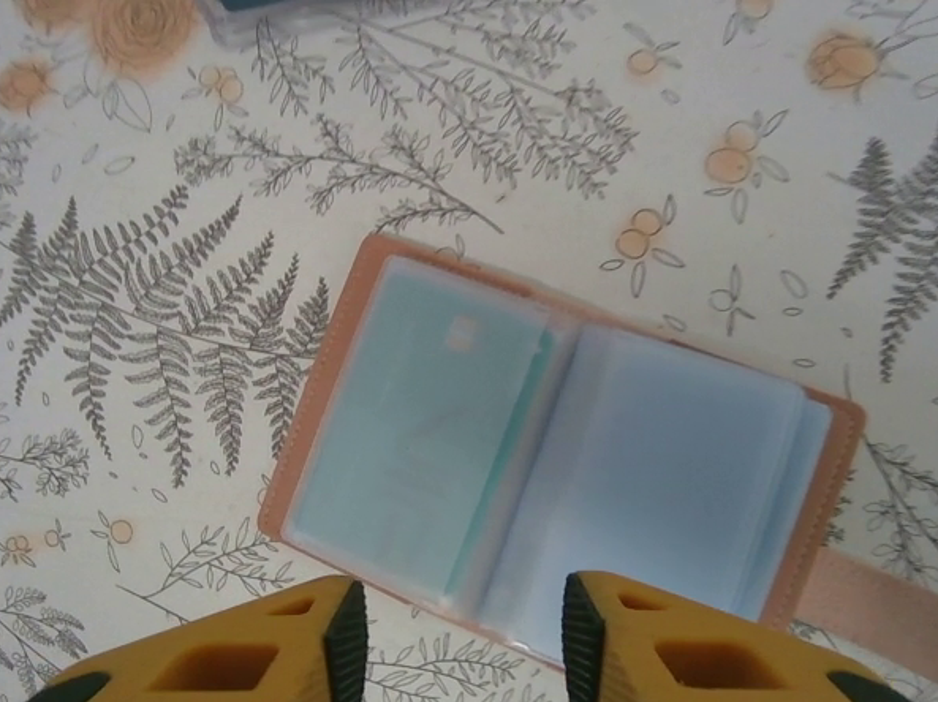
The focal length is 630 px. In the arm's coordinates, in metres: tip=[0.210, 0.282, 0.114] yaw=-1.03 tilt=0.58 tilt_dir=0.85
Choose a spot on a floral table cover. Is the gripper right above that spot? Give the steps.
Floral table cover: at (736, 173)
Going straight down, the gripper lands at: (527, 522)
Error right in the image ≈ 0.065 m
Error up in the image ≈ 0.104 m
Image right, in the arm's axes = (cos(yaw), sin(yaw)) = (cos(-1.03), sin(-1.03)) = (0.515, -0.857)
Image up, in the arm's axes = (-sin(yaw), cos(yaw)) = (0.857, 0.515)
Move = error right × image right + error up × image up = 0.065 × (0.515, -0.857) + 0.104 × (0.857, 0.515) = (0.123, -0.002) m
Goal = tip + move = (0.210, 0.282) + (0.123, -0.002) = (0.333, 0.280) m
Distance to move = √(0.123² + (-0.002)²) = 0.123 m
Lined up (within 0.02 m)? 0.123 ≥ 0.02, so no
